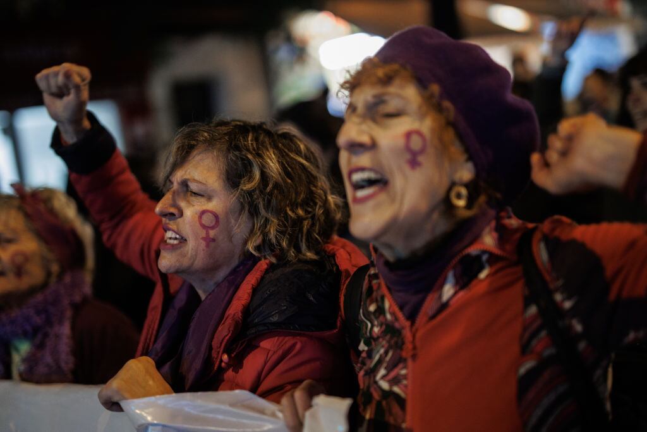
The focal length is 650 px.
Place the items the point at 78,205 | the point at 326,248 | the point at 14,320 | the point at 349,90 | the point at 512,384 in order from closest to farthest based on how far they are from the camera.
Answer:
the point at 512,384 → the point at 349,90 → the point at 326,248 → the point at 14,320 → the point at 78,205

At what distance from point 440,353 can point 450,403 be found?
0.38ft

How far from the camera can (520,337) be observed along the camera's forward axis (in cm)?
149

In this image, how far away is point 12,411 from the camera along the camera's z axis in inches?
93.7

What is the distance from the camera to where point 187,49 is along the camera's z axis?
1259cm

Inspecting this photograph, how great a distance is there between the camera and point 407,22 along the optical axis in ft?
30.0

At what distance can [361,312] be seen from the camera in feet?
6.08

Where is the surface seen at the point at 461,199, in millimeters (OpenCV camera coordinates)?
(339, -40, 1603)

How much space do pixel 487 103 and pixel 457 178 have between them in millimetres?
196

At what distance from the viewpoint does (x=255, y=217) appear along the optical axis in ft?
7.52

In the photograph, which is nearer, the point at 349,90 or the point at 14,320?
the point at 349,90

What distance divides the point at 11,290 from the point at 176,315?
0.94m

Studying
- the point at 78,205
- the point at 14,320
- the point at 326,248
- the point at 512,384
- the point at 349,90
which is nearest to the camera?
the point at 512,384

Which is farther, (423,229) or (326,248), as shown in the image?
(326,248)

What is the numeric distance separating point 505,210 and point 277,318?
740mm

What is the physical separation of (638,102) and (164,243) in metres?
2.50

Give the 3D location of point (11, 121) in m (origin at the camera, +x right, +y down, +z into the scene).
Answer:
(-5.32, -1.62, 11.15)

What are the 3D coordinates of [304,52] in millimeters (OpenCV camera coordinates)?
(-364, -3093, 12344)

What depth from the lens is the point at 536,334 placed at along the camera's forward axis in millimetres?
1470

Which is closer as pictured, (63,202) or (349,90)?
(349,90)

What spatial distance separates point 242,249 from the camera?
7.50 feet

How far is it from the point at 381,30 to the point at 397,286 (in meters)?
8.40

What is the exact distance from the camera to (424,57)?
5.29 feet
